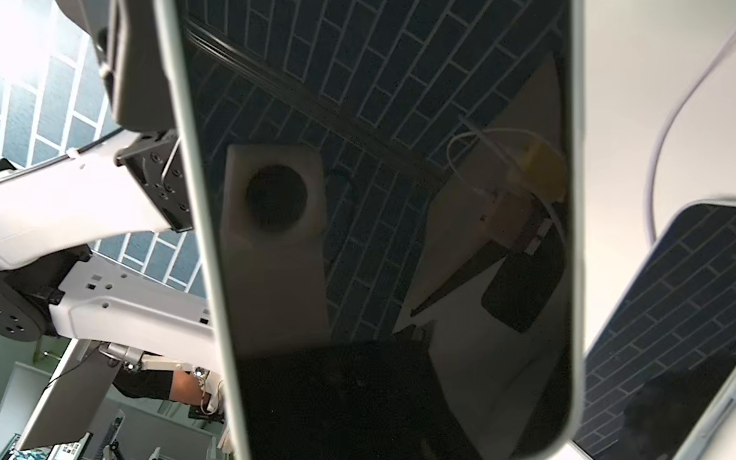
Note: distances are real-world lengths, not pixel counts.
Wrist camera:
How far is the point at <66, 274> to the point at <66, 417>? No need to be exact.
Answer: Roughly 55 cm
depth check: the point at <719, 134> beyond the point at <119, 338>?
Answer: No
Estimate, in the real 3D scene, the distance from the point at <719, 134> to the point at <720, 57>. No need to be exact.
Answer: Roughly 6 cm
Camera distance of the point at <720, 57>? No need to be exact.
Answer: Roughly 31 cm
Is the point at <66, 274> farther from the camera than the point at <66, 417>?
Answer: No
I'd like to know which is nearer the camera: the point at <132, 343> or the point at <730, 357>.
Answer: The point at <730, 357>
